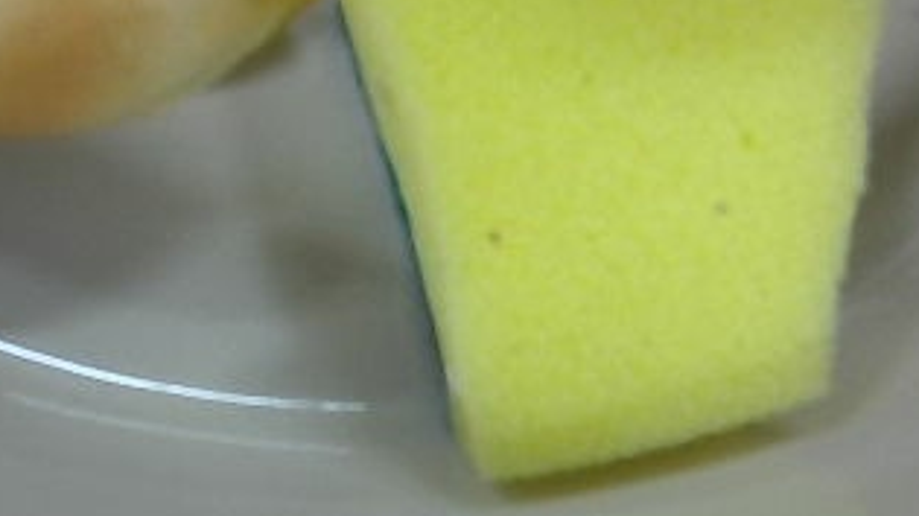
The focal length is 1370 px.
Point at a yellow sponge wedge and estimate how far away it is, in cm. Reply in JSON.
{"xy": [617, 45], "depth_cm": 14.0}
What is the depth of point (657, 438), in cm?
14.7
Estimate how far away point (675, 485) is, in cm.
15.2
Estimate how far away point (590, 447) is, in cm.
14.7
